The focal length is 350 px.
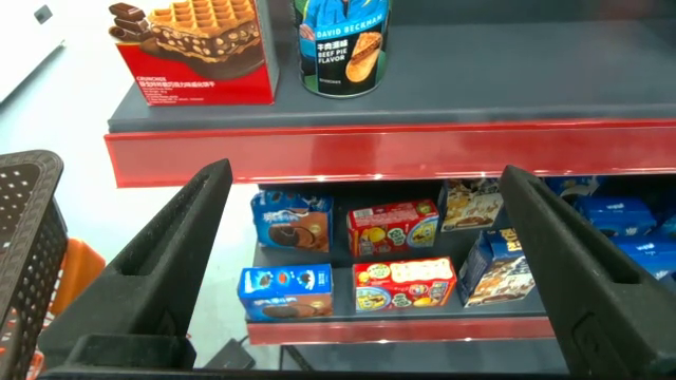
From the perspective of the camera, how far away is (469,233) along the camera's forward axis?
624 millimetres

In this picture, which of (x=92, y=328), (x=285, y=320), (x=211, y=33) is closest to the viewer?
(x=92, y=328)

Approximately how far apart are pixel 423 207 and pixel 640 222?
1.051 feet

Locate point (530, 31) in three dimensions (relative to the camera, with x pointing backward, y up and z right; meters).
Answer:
(-0.319, 0.153, 0.180)

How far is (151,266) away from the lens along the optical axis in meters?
0.083

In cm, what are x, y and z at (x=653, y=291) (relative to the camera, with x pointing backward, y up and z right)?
(-7.6, -2.1, 7.0)

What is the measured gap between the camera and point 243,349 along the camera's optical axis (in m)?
0.899

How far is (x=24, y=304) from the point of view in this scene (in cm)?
26.1

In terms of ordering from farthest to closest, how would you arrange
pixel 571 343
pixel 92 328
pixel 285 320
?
pixel 285 320, pixel 571 343, pixel 92 328

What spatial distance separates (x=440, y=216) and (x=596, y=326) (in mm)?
540

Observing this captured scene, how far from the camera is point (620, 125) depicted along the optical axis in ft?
0.793

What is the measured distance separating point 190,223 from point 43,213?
0.844ft

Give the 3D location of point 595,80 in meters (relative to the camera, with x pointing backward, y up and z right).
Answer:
(-0.264, 0.089, 0.199)

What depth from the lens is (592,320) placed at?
0.080 m

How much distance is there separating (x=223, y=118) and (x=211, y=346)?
899 mm

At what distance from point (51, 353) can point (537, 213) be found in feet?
0.400

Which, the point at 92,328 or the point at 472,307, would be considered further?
the point at 472,307

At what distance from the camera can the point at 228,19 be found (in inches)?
8.25

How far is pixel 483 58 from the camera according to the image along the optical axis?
0.288 m

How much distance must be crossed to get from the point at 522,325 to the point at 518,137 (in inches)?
16.48

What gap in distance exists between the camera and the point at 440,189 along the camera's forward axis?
22.54 inches

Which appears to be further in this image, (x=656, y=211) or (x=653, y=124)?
(x=656, y=211)

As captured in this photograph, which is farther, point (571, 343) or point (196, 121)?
point (196, 121)
